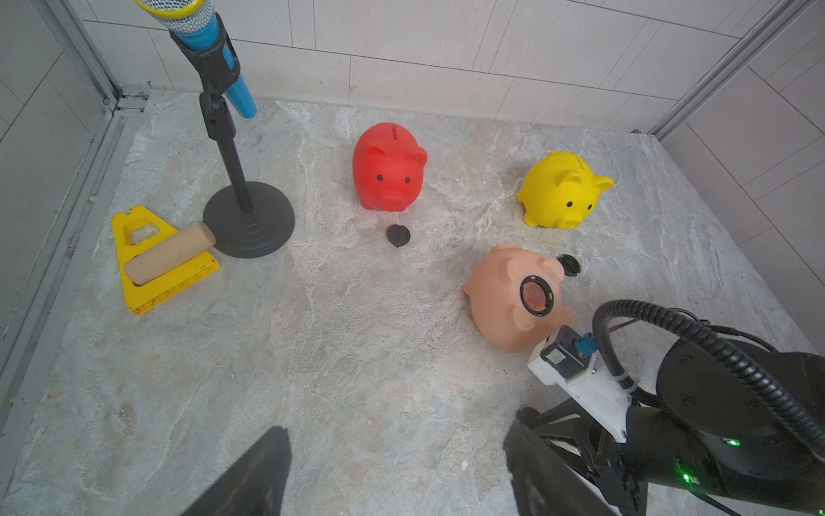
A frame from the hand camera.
Q: Give the fingertip-relative position of the red plastic piggy bank, gripper frame.
A: The red plastic piggy bank is 1.5 centimeters left, 4.4 centimeters up and 32.9 centimeters forward.
Q: What forward advance puts the fingertips level with the black stand at <247, 213>?
A: It's 30.0 centimeters.
Q: State the distance between the gripper fingertips and the yellow pig.
A: 44.1 centimeters, roughly.
Q: Left or right: where is the black stand at <247, 213> relative to the jaws?
A: Left, I think.
